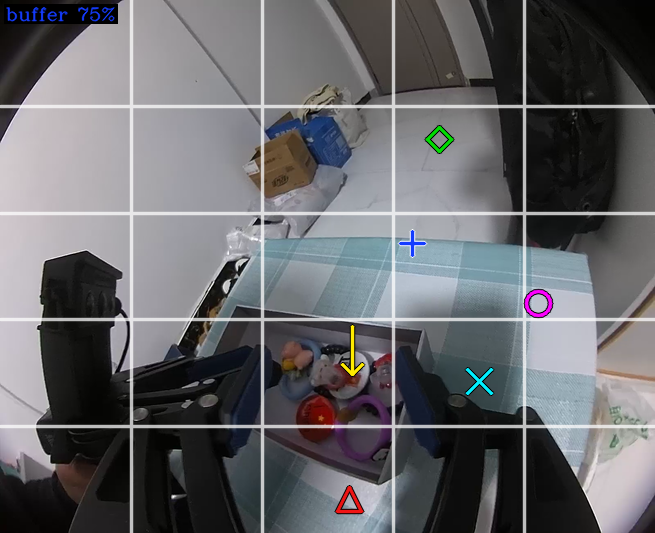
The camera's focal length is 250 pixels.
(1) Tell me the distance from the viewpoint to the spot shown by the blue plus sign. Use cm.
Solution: The image puts the spot shown by the blue plus sign at a depth of 26.5 cm.
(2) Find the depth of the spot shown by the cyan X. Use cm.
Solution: The spot shown by the cyan X has a depth from the camera of 16.0 cm.
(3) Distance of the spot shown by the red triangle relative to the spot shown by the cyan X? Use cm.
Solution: Measured point to point, the spot shown by the cyan X and the spot shown by the red triangle are 13.8 cm apart.
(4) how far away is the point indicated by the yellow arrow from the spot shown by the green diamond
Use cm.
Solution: Measured point to point, the spot shown by the green diamond and the point indicated by the yellow arrow are 134.9 cm apart.
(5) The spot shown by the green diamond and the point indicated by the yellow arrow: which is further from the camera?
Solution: Comparing the spot shown by the green diamond with the point indicated by the yellow arrow, the object at greater depth is the spot shown by the green diamond.
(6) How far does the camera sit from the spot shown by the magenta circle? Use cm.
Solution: The distance between the lens and the spot shown by the magenta circle is 16.4 cm.
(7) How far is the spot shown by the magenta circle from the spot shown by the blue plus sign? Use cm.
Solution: Straight-line distance, the spot shown by the magenta circle to the spot shown by the blue plus sign: 14.9 cm.
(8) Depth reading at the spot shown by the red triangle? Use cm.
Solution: The spot shown by the red triangle sits 14.5 cm from the camera.
